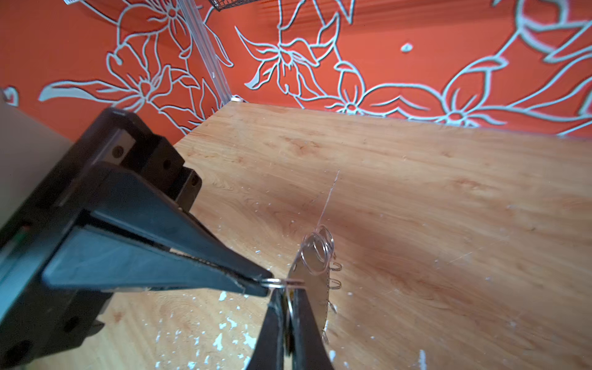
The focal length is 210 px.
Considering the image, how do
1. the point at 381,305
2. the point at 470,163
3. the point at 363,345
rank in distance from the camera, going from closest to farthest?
the point at 363,345 < the point at 381,305 < the point at 470,163

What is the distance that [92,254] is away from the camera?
78 mm

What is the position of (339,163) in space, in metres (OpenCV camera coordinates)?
(0.107, -0.031, 0.439)

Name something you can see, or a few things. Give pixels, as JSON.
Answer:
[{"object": "small wire ring", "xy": [279, 282]}, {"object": "keyring", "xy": [315, 285]}]

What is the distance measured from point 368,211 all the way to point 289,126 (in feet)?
1.096

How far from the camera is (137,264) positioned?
3.17 inches

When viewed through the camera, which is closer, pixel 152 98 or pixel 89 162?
pixel 89 162

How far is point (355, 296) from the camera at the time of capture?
26.7 cm

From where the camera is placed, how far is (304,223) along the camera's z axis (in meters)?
0.360

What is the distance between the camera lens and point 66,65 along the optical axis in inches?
19.05

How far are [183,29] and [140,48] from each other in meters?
0.155

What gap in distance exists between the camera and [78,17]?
48.3 cm

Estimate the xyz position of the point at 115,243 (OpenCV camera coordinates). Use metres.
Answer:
(-0.068, 0.024, 0.081)

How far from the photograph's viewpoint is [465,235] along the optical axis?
28.6 cm

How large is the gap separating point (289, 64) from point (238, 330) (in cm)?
59.9

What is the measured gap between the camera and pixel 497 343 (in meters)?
0.210

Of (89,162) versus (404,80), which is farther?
(404,80)
